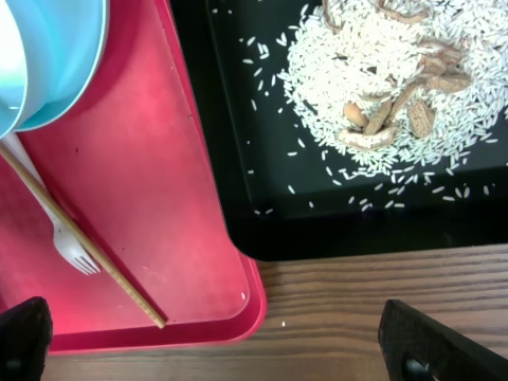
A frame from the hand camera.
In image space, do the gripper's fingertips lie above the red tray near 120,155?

no

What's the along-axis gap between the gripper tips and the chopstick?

186 millimeters

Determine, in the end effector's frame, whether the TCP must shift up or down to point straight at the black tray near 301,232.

down

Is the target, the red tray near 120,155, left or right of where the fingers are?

left

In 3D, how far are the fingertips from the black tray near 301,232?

158 millimeters

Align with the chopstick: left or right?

left

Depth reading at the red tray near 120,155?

264 millimeters

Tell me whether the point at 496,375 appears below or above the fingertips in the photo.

below

